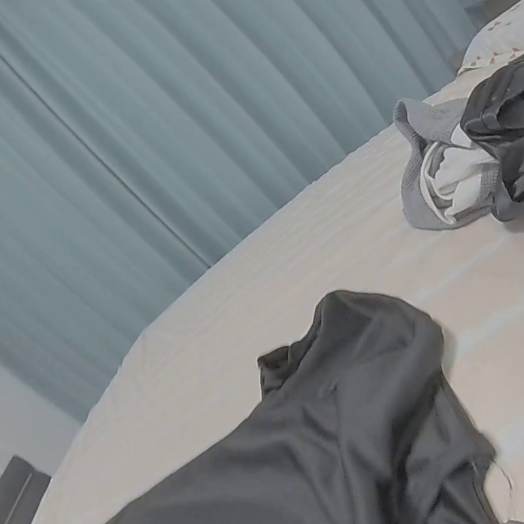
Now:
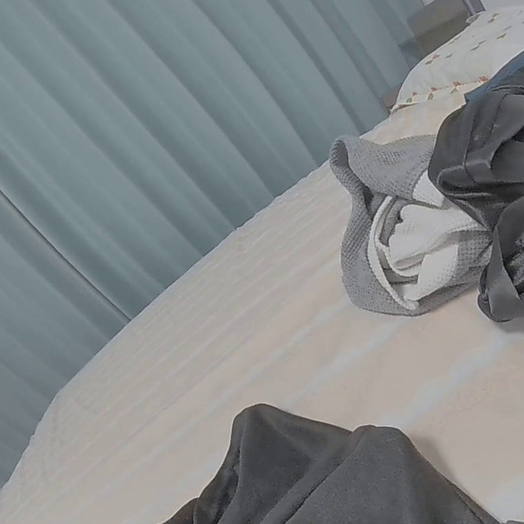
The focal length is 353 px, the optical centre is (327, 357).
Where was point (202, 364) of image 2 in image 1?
[287, 281]
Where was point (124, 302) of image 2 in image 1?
[204, 250]
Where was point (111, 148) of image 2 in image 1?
[193, 110]
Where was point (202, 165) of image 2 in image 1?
[278, 125]
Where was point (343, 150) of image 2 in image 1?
[403, 109]
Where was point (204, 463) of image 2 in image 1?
[290, 338]
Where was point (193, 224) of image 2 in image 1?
[269, 178]
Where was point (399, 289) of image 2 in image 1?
[442, 210]
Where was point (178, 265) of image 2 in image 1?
[254, 215]
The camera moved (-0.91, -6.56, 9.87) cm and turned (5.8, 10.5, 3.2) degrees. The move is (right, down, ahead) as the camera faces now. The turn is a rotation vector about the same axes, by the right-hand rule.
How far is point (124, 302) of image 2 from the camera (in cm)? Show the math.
Same point in image 1: (204, 250)
Lens distortion: too large to triangulate
Depth by eye ≈ 134.2 cm
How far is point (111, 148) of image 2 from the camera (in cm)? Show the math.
Same point in image 1: (193, 110)
Lens distortion: too large to triangulate
Depth by eye ≈ 103.3 cm
